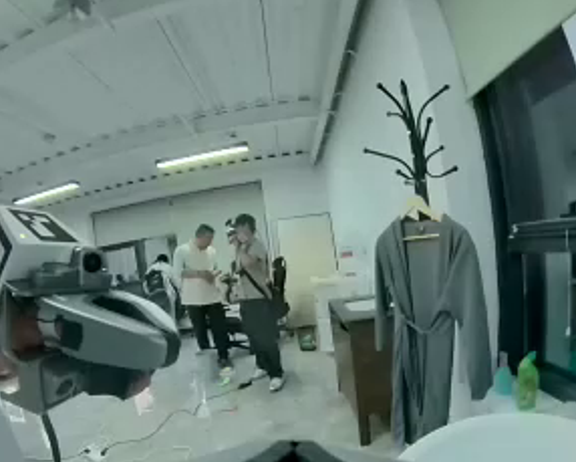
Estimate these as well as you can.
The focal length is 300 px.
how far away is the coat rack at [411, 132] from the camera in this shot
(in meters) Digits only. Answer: 1.10
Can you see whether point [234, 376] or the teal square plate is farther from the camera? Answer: No teal square plate visible
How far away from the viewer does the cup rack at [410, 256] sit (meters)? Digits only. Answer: Not in this picture
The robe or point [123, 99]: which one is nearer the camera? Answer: robe
